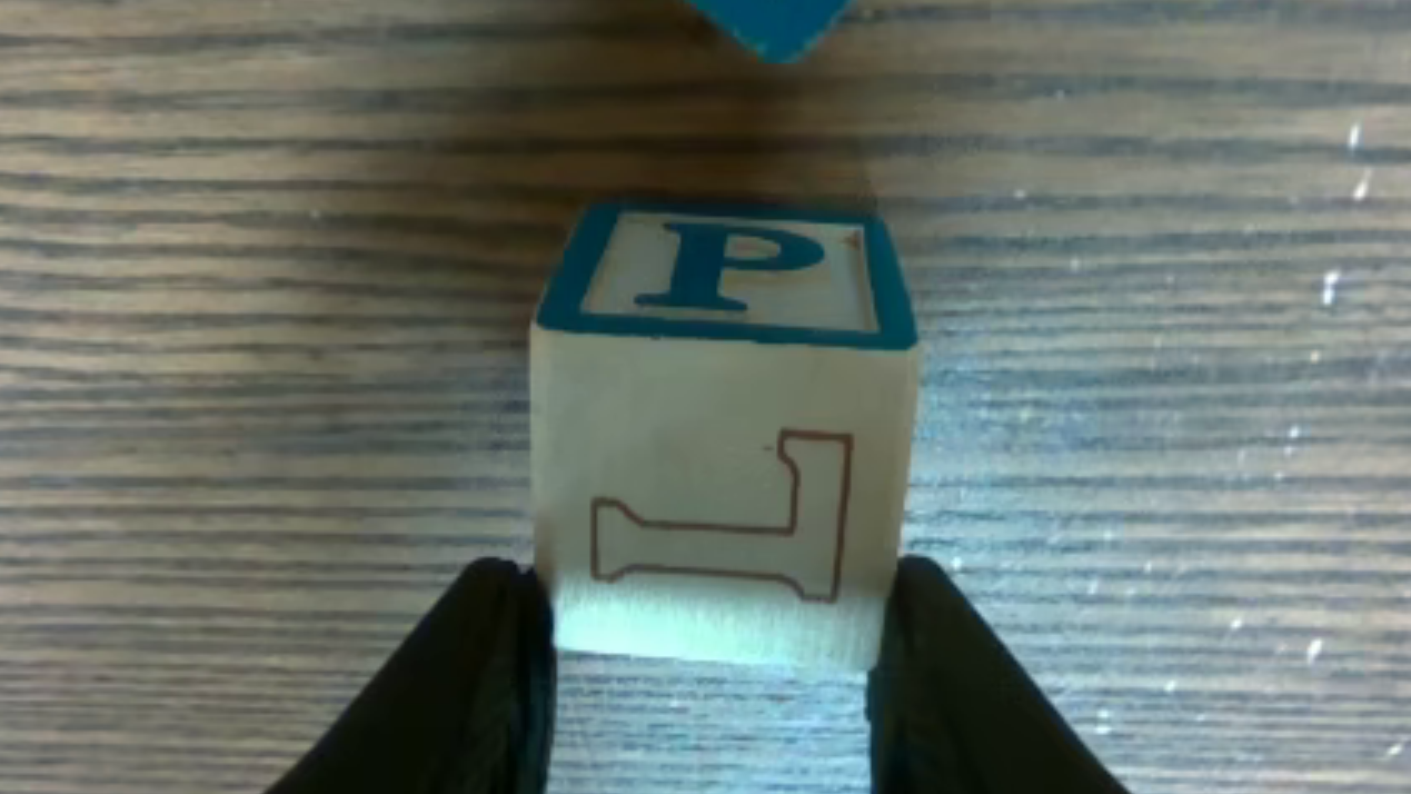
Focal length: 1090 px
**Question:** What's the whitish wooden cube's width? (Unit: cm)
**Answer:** approximately 2.9cm

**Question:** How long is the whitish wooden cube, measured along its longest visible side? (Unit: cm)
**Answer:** approximately 4.1cm

